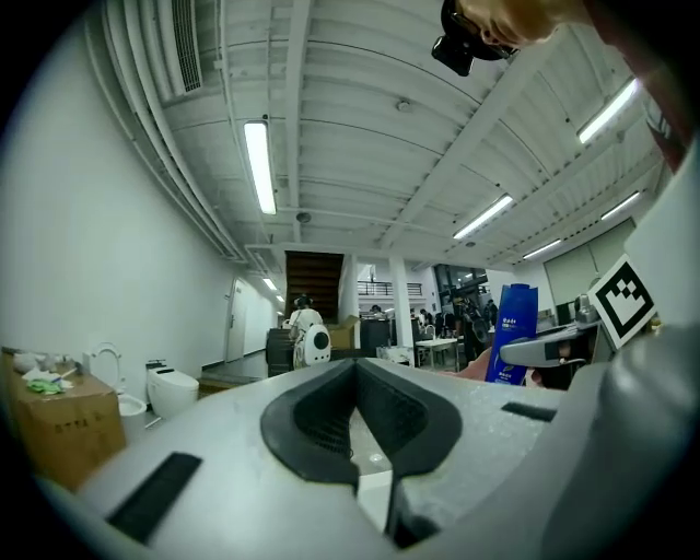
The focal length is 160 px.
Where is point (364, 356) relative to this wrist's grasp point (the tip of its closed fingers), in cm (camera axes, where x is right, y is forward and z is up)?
(22.9, 280.9, -143.4)

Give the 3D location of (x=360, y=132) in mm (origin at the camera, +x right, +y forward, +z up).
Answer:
(84, 1369, 1478)

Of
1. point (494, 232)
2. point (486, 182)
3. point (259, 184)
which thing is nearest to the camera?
point (259, 184)

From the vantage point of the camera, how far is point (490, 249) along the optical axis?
148.19 inches

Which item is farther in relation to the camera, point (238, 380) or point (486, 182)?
point (238, 380)

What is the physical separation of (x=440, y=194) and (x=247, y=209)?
9.906ft

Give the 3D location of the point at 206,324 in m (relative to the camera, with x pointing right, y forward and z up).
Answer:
(-2.701, 2.404, -0.877)

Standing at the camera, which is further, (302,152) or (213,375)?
(213,375)

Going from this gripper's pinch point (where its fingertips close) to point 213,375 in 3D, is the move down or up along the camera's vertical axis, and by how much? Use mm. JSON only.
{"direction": "down", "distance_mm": 1707}

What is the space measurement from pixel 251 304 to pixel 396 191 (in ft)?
16.68

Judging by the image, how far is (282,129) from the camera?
4.102 feet

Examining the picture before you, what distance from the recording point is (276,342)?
8.318 feet

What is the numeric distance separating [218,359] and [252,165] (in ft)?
12.05

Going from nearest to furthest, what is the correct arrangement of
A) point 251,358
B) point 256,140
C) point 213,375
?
point 256,140 < point 213,375 < point 251,358

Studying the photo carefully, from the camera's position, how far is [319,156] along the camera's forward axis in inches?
64.19

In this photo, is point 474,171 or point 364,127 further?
point 474,171

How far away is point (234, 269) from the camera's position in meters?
3.62

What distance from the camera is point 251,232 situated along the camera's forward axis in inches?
114.35

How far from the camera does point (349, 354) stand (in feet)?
7.21

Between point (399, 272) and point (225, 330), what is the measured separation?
4145 mm

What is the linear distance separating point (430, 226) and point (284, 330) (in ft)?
10.88

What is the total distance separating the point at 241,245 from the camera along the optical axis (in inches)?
123.06

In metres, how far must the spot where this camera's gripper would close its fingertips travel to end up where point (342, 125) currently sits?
1.95

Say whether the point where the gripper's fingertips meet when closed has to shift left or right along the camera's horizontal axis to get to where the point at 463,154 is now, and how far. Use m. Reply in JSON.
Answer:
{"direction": "right", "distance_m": 1.187}

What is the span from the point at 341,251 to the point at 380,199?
4.417 ft

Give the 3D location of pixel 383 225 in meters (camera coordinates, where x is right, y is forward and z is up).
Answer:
(0.583, 2.980, 0.960)

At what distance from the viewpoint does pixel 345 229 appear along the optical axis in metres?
3.04
